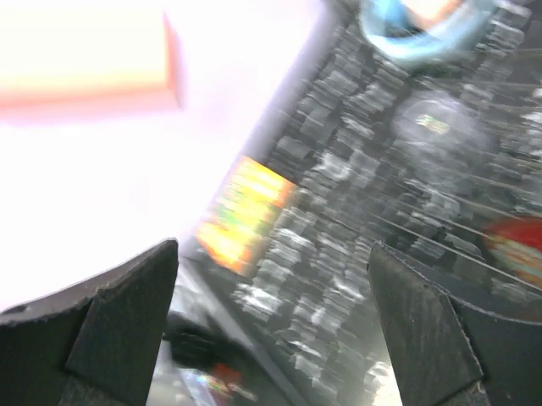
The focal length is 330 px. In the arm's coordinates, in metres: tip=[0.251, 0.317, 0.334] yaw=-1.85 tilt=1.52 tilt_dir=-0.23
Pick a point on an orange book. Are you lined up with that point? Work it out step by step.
Orange book: at (78, 59)
Going straight down, the gripper lands at: (482, 357)
Gap right in the image ~ -0.081 m
Gap up in the image ~ 0.132 m
Image right, in the arm's axes = (cos(yaw), sin(yaw)) = (cos(-1.85), sin(-1.85)) = (-0.276, -0.961)
Image up, in the arm's axes = (-sin(yaw), cos(yaw)) = (0.961, -0.276)
Move = gap right * image right + gap up * image up = -0.081 * (-0.276, -0.961) + 0.132 * (0.961, -0.276) = (0.149, 0.041) m
Goal = tip + move = (0.251, 0.317) + (0.149, 0.041) = (0.400, 0.358) m
Length of the move = sqrt(0.149**2 + 0.041**2) = 0.155 m
Lined up (within 0.02 m)? 0.155 >= 0.02, so no
